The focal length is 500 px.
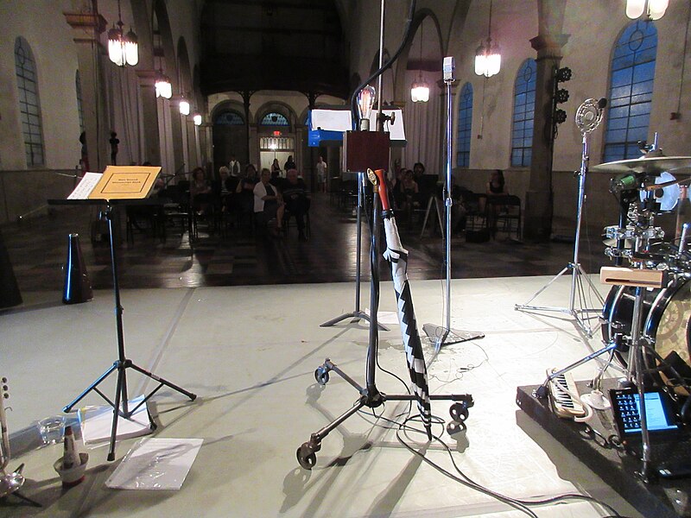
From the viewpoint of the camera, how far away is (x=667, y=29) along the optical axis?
7.30 m

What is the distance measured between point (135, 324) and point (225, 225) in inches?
206

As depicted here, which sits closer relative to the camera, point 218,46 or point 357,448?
point 357,448

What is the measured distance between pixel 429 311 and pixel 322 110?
1755 millimetres

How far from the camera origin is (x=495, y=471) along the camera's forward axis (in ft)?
6.53

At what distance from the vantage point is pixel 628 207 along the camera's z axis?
242 cm

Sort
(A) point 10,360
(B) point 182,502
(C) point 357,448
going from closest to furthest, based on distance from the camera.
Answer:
1. (B) point 182,502
2. (C) point 357,448
3. (A) point 10,360

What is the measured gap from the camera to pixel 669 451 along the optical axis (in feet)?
6.30

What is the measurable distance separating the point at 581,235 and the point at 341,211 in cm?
593

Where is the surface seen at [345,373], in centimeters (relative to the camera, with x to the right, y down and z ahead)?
(0, 60, 265)

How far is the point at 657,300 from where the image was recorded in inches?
90.2

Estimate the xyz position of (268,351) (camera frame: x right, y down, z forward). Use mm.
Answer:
(-489, 588, 3195)

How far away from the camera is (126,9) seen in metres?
13.0

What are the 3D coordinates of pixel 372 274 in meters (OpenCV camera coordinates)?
(0.11, 0.07, 2.10)

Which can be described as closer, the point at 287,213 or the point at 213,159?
the point at 287,213

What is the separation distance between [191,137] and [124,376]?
17.6 m

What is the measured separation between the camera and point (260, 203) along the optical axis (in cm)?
789

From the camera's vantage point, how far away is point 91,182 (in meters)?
2.39

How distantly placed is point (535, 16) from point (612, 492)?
11.2 m

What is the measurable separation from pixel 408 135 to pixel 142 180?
42.1 feet

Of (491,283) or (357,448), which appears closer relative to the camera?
(357,448)

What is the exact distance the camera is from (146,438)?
2229mm

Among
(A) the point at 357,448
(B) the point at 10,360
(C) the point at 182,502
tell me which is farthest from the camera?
(B) the point at 10,360
